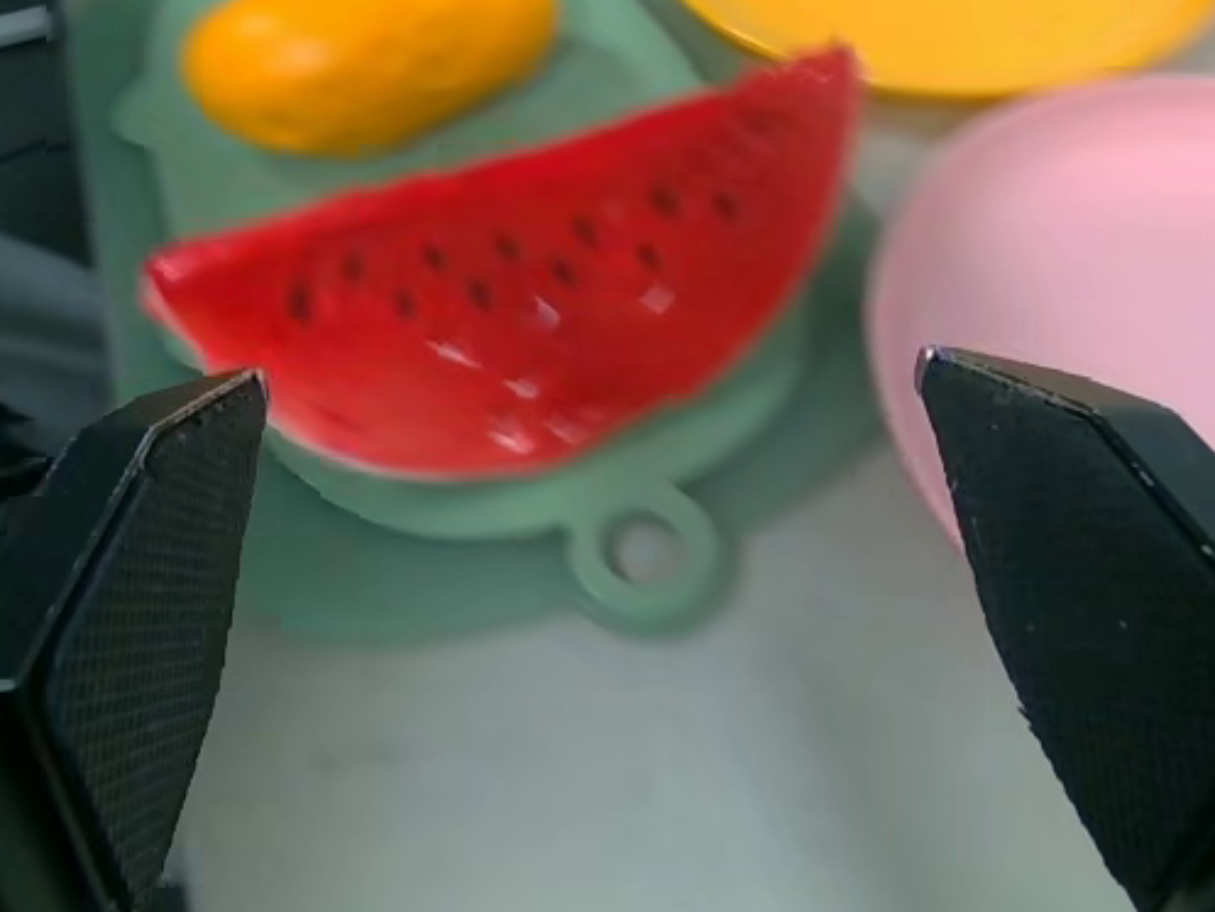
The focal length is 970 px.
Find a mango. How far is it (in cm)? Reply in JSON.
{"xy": [399, 23], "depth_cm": 27.3}
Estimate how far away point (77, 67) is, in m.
0.353
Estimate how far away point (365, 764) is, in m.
0.213
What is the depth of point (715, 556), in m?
0.230
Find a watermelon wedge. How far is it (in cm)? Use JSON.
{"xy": [475, 321], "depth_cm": 21.1}
